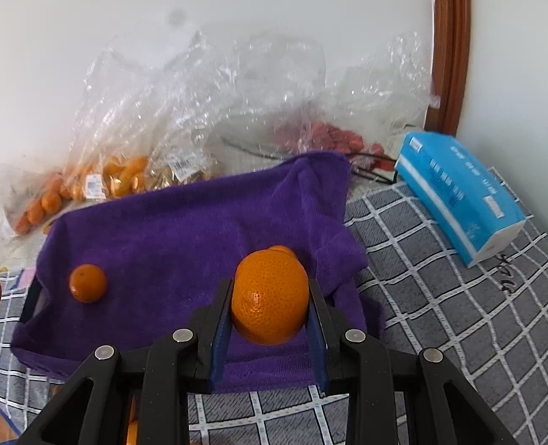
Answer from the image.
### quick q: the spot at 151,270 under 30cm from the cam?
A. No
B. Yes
B

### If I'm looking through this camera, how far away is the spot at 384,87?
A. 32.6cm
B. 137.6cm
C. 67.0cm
A

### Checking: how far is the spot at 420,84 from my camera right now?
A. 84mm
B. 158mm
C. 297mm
C

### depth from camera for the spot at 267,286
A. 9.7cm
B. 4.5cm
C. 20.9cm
A

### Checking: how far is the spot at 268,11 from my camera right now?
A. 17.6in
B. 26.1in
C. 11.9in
C

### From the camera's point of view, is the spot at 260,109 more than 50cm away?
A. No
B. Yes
A

